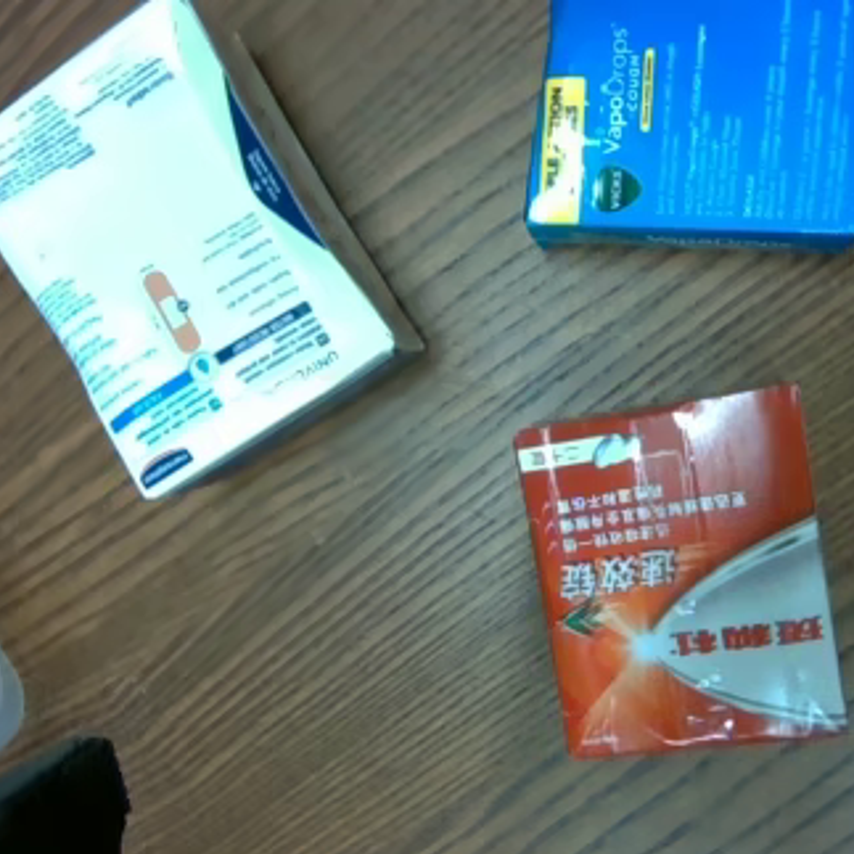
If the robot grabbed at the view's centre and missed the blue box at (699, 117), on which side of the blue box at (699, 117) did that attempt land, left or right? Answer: left
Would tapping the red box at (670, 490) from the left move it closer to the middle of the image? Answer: no
